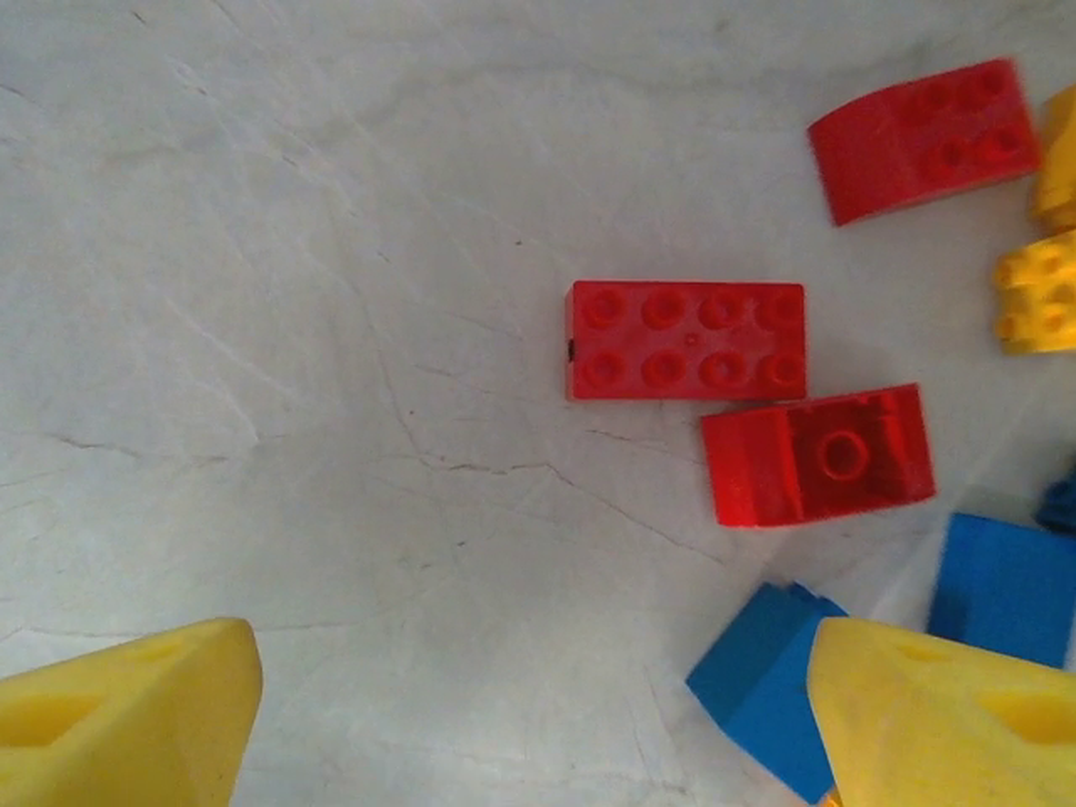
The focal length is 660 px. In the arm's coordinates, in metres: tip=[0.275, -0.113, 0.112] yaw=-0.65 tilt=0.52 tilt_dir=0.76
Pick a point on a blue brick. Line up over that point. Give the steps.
Blue brick: pixel (1006, 575)
Going straight down, the gripper lands at: (501, 549)
Gap right in the image ≈ 0.140 m
Gap up in the image ≈ -0.009 m
Image right, in the arm's axes = (cos(yaw), sin(yaw)) = (cos(-0.65), sin(-0.65)) = (0.796, -0.605)
Image up, in the arm's axes = (-sin(yaw), cos(yaw)) = (0.605, 0.796)
Move = gap right × image right + gap up × image up = 0.140 × (0.796, -0.605) + (-0.009) × (0.605, 0.796) = (0.106, -0.092) m
Target = tip + move = (0.275, -0.113) + (0.106, -0.092) = (0.381, -0.205) m
Length of the move = √(0.106² + (-0.092)²) = 0.140 m
Already lined up (within 0.02 m)? 0.140 ≥ 0.02, so no
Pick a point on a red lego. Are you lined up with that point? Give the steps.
Red lego: pixel (947, 133)
Going straight down, the gripper lands at: (501, 549)
Gap right in the image ≈ 0.123 m
Gap up in the image ≈ 0.114 m
Image right, in the arm's axes = (cos(yaw), sin(yaw)) = (cos(-0.65), sin(-0.65)) = (0.796, -0.605)
Image up, in the arm's axes = (-sin(yaw), cos(yaw)) = (0.605, 0.796)
Move = gap right × image right + gap up × image up = 0.123 × (0.796, -0.605) + 0.114 × (0.605, 0.796) = (0.167, 0.016) m
Target = tip + move = (0.275, -0.113) + (0.167, 0.016) = (0.442, -0.097) m
Length of the move = √(0.167² + 0.016²) = 0.168 m
Lined up (within 0.02 m)? 0.168 ≥ 0.02, so no
